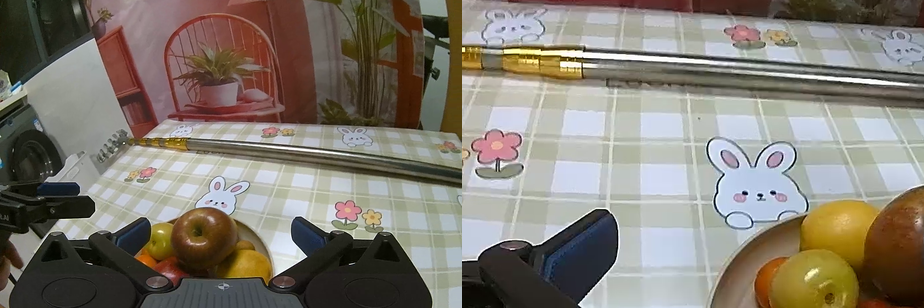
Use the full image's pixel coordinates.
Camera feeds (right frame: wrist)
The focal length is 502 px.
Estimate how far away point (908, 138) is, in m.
0.47
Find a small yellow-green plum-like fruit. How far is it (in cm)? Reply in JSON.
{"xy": [813, 293], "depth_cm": 23.7}
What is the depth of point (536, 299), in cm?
7.3
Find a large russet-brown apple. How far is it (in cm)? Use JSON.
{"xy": [897, 247], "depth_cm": 23.8}
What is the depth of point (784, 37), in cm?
58.1
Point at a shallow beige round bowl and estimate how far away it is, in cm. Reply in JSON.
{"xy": [760, 247], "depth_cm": 30.6}
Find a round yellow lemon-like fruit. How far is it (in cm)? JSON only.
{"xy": [839, 231], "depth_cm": 29.1}
